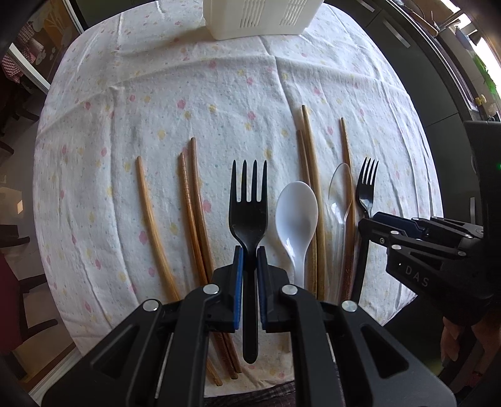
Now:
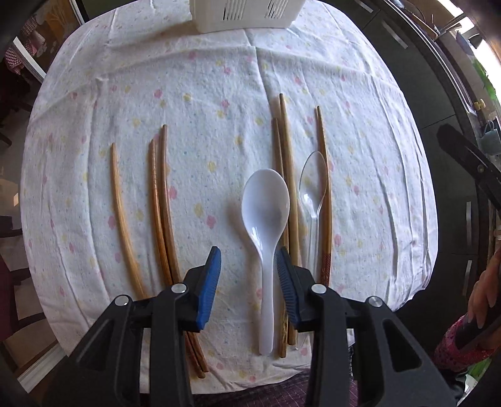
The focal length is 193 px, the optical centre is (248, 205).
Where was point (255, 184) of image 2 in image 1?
[287, 197]
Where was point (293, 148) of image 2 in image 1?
[317, 159]
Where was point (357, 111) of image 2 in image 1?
[370, 118]
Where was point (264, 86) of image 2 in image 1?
[286, 97]
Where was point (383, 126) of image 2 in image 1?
[394, 132]
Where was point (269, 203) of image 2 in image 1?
[300, 213]
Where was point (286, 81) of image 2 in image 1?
[306, 91]
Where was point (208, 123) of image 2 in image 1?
[236, 136]
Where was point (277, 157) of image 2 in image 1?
[303, 168]
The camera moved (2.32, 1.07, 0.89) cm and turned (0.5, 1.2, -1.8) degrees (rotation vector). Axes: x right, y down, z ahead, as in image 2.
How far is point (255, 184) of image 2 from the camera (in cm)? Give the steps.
In image 1: (287, 197)
Lens distortion: small
With the camera's turn undone = (287, 197) rotated by (-0.5, -1.2, 1.8) degrees = (283, 200)
Parallax in x = 283 - 255 = 28 px
Pixels from centre = 283 - 248 = 35 px
Depth = (focal length · move right - pixels from centre · move ahead) / parallax = (193 · 2.32 - 35 · 0.89) / 28 = (447.76 - 31.15) / 28 = 416.61 / 28 = 14.9 cm
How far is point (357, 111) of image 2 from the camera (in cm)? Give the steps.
In image 1: (370, 118)
Lens distortion: too large to triangulate
Depth ≈ 18.8 cm
